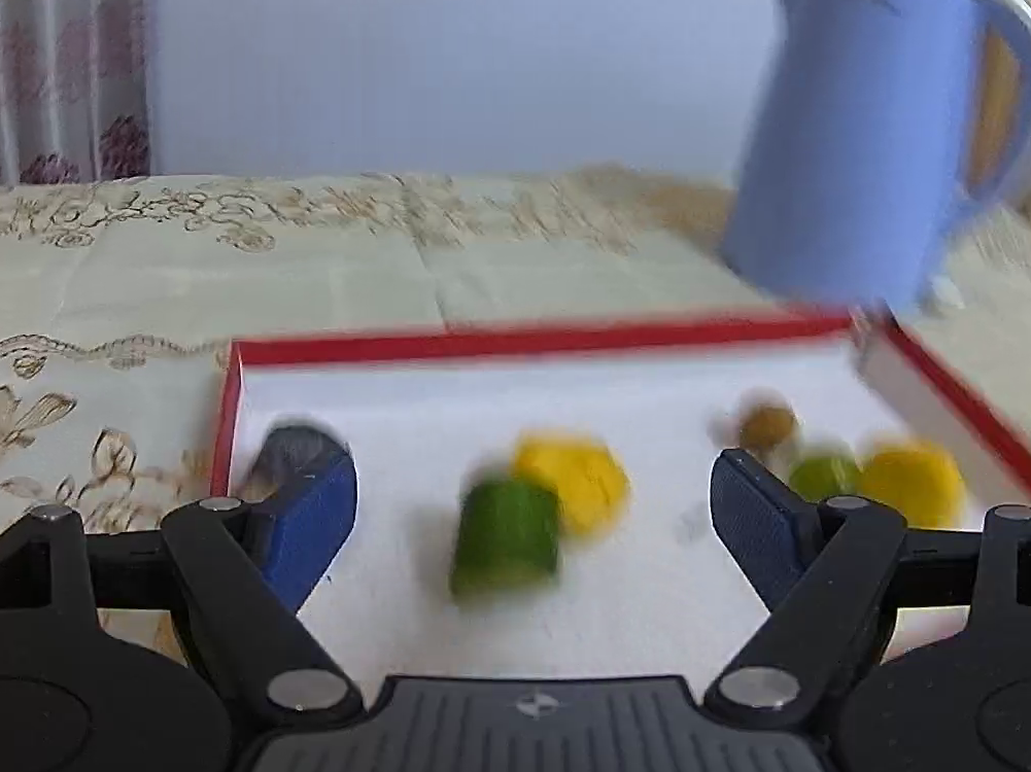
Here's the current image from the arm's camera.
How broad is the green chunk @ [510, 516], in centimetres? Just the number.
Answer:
3.0
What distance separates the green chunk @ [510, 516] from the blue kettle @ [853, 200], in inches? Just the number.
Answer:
12.8
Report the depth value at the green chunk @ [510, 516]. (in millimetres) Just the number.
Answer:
222
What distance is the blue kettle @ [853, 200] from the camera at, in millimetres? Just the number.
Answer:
447
